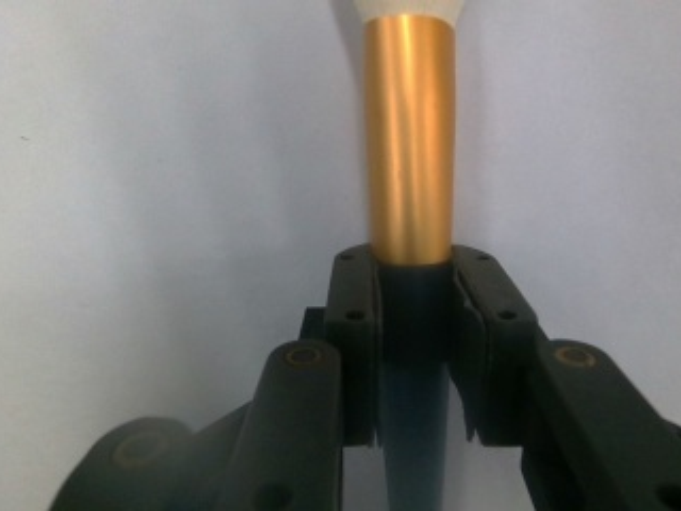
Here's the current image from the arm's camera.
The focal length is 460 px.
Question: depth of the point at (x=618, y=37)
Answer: 9.5 centimeters

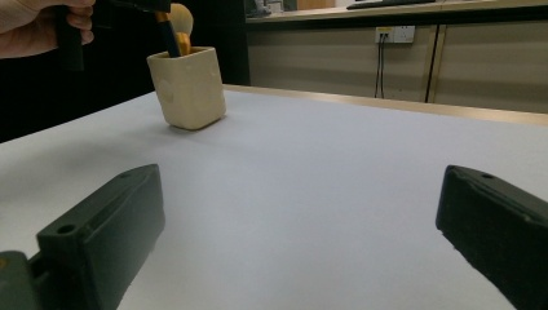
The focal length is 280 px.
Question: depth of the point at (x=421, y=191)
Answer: 24.6 centimeters

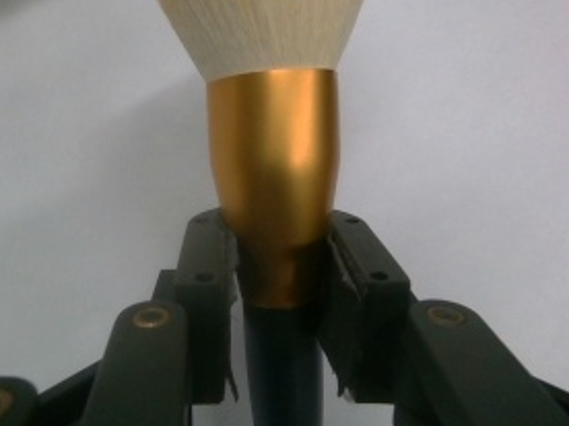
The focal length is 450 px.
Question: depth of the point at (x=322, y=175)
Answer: 8.0 centimeters

